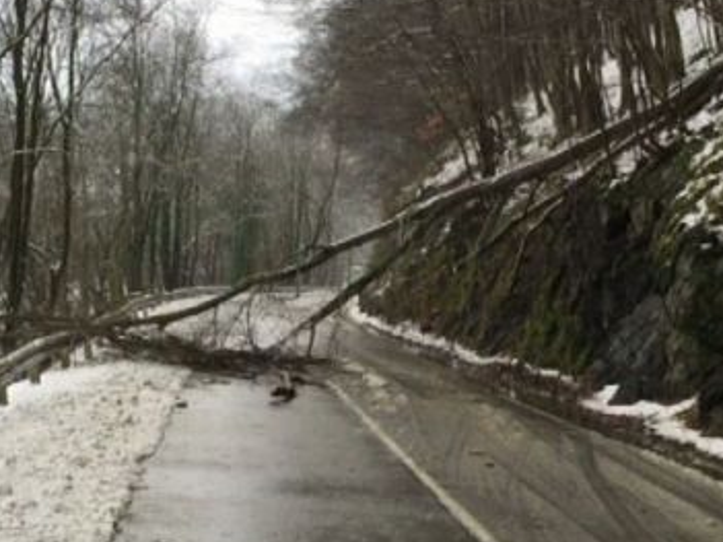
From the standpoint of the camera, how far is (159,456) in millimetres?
11108

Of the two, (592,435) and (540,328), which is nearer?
(592,435)

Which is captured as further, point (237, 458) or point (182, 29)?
point (182, 29)

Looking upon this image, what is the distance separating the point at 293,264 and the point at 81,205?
2836cm

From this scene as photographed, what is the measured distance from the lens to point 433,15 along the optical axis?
77.8 feet

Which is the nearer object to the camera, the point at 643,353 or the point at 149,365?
the point at 643,353

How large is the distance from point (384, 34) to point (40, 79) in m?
7.19

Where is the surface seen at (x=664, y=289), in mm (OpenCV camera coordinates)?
(4210, 256, 15695)

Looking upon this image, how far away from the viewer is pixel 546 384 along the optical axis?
18.3m

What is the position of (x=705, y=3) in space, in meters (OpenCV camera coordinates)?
(5.22, -4.08, 17.11)

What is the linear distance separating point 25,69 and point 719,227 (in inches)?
635

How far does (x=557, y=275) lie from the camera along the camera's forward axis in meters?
20.2

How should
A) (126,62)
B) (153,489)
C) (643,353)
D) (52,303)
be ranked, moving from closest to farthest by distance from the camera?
(153,489)
(643,353)
(52,303)
(126,62)

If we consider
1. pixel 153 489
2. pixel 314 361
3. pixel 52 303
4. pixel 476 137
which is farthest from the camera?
pixel 476 137

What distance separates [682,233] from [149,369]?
874cm

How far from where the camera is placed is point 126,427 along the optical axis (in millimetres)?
12554

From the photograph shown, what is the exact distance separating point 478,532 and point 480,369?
44.5ft

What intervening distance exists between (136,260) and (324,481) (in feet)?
127

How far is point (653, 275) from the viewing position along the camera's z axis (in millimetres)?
16418

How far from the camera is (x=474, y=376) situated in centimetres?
2080

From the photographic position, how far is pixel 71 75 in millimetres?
28203

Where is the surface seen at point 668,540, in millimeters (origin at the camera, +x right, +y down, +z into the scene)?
(2181, 1926, 7999)

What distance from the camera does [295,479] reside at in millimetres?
10302
